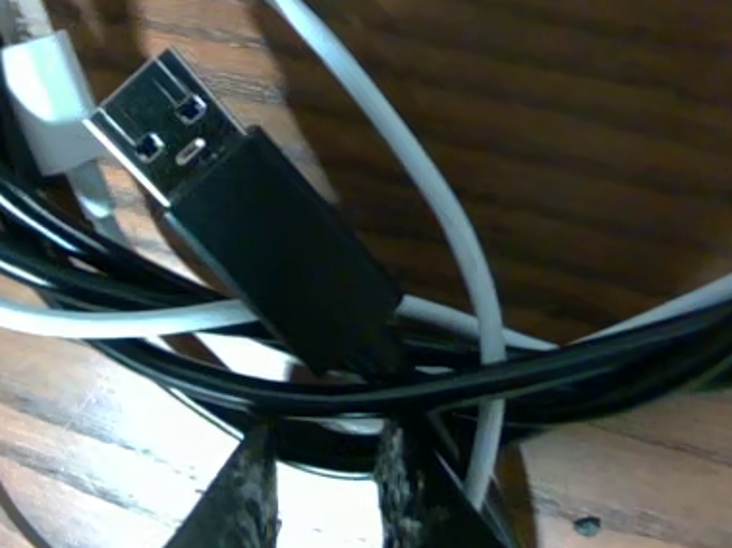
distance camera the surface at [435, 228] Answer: 90 mm.
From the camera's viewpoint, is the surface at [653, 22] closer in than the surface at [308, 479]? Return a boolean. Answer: True
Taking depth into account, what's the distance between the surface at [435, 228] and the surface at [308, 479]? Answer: 47 mm.
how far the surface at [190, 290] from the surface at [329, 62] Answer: 36 mm.
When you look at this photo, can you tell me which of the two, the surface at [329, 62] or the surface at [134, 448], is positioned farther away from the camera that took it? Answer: The surface at [134, 448].
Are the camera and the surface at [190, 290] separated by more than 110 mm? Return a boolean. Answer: False
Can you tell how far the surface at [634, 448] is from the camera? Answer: 96 mm.
